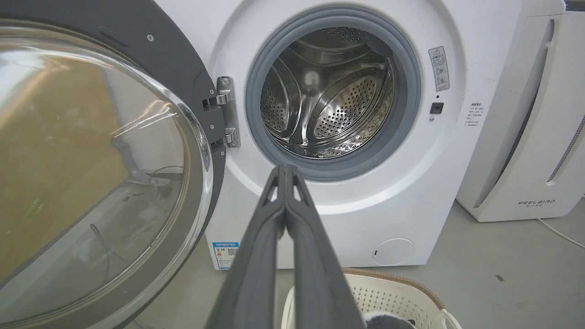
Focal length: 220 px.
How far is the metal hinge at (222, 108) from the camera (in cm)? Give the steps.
Actual span ~ 12.5 cm
Opposite edges: (219, 77), (227, 145)
Span in the image = sqrt((227 - 219)**2 + (145 - 77)**2) = 68 px
Distance from the camera = focal length * actual span / span in the image = 220 * 12.5 / 68 = 40.4 cm
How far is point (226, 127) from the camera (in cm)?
43.9
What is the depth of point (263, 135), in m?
0.46
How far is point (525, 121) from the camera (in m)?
0.61
